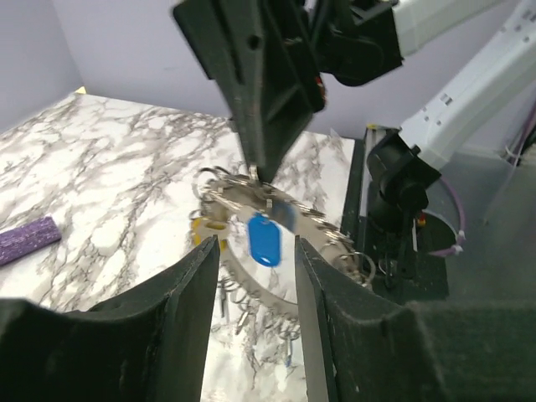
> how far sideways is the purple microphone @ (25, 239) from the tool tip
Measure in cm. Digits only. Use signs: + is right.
-32.3
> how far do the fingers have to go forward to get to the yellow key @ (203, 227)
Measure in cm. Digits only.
4.6
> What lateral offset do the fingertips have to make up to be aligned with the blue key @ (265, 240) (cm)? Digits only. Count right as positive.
0.3
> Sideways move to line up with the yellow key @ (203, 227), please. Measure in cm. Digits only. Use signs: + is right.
-3.7
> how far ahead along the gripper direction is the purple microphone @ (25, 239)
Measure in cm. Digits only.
16.4
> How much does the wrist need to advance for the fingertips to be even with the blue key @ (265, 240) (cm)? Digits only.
2.9
